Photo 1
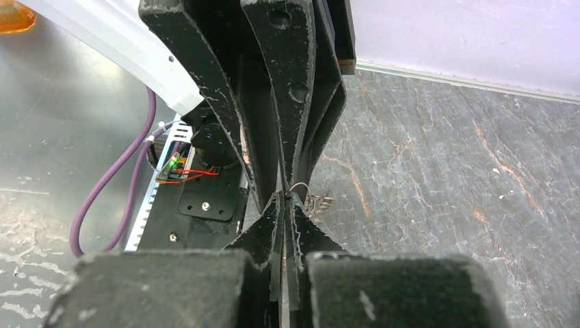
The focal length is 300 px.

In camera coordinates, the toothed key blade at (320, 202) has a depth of 39.7 centimeters.
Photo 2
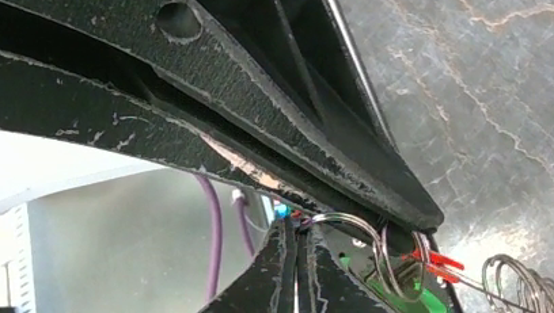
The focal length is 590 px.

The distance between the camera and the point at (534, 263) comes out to 36.8 centimeters.
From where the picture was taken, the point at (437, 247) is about 40.7 centimeters away.
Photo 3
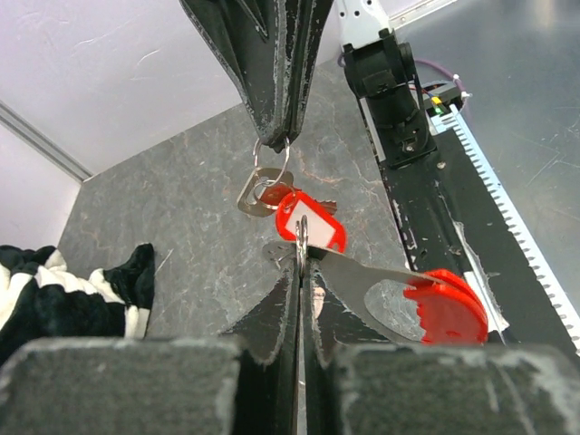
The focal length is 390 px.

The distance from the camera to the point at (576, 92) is 47.9 centimeters.
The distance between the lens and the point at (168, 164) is 85.2 centimeters.
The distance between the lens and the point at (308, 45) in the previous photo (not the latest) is 17.3 centimeters.
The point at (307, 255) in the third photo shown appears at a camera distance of 14.1 centimeters.
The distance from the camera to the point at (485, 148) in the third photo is 49.5 centimeters.
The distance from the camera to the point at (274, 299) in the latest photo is 10.3 centimeters.
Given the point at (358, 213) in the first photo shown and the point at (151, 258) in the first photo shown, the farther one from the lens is the point at (358, 213) in the first photo shown.
